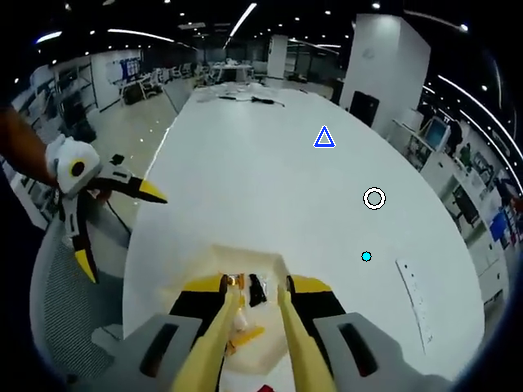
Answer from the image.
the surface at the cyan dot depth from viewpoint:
304 mm
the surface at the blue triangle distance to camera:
666 mm
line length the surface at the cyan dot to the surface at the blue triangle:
536 mm
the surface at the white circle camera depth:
432 mm
